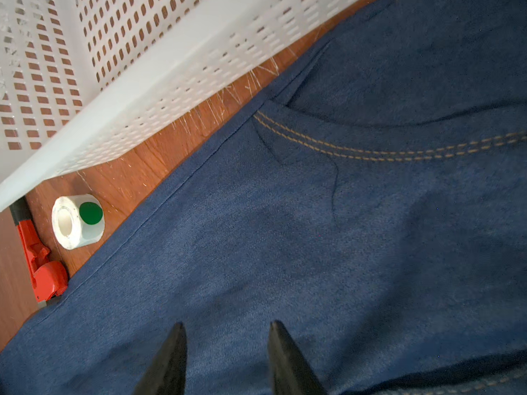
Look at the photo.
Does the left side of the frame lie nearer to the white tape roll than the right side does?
yes

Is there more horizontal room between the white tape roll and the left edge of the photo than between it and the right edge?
no

